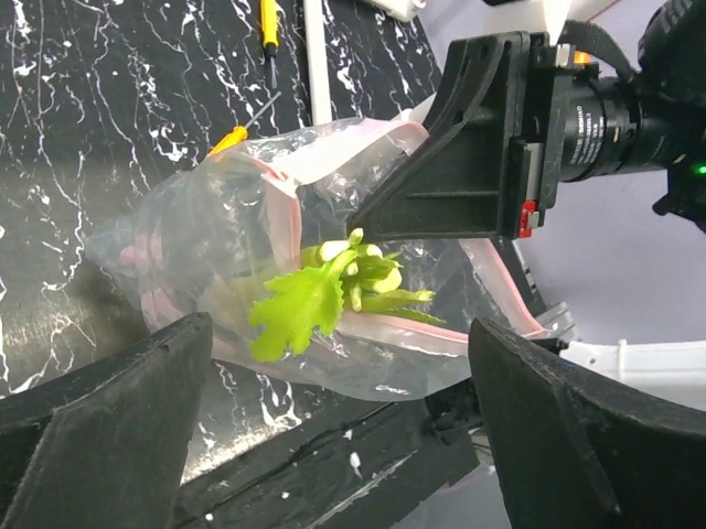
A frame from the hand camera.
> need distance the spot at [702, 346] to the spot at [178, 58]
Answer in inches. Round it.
25 inches
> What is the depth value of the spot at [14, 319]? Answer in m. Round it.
0.38 meters
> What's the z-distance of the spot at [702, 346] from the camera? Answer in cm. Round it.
46 centimeters
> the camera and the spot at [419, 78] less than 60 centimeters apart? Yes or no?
No
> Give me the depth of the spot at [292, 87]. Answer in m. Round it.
0.64 meters
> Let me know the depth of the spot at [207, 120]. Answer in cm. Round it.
54 centimeters
